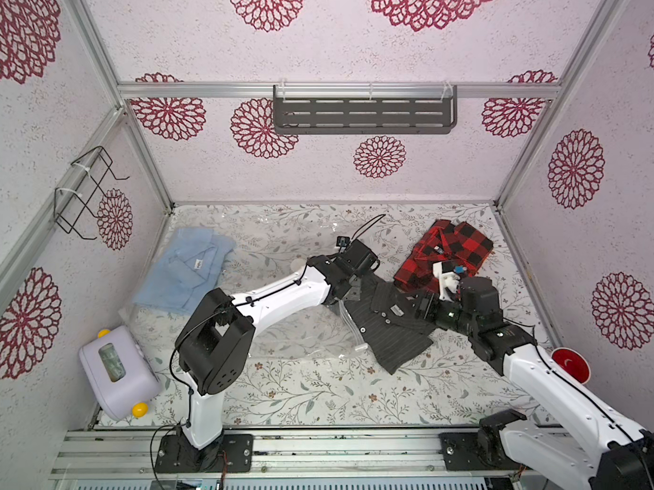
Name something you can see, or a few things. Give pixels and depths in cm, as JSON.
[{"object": "red black plaid shirt", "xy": [462, 240], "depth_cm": 108.9}, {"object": "lilac toy toaster", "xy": [121, 379], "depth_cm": 75.6}, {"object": "aluminium mounting rail", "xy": [308, 456], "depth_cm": 76.6}]
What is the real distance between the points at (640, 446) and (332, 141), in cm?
93.5
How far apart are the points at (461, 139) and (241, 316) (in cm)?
90.9
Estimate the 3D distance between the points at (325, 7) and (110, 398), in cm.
98.2
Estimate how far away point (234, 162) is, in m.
1.151
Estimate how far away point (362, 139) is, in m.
1.099
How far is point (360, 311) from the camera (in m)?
0.922
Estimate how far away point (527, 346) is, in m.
0.580
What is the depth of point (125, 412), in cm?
75.9
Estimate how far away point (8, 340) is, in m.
0.639
